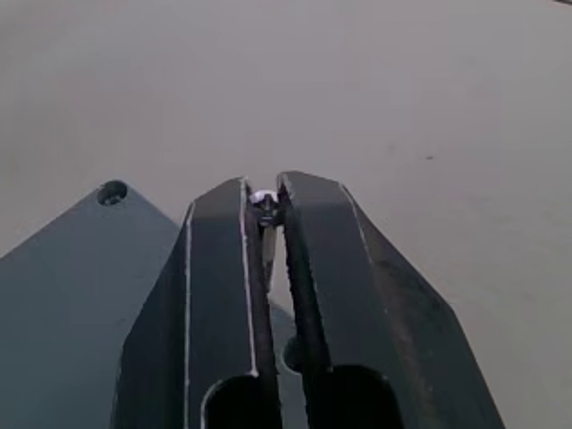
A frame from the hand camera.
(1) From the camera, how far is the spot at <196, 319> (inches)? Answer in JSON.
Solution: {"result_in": 2.7}
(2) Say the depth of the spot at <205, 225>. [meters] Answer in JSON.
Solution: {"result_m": 0.083}
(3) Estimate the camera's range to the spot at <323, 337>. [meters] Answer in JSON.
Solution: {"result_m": 0.067}
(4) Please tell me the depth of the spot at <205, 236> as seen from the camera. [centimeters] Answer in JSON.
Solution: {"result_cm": 8.1}
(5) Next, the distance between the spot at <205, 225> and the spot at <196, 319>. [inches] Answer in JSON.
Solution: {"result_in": 0.7}
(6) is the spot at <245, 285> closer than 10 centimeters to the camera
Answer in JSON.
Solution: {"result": true}
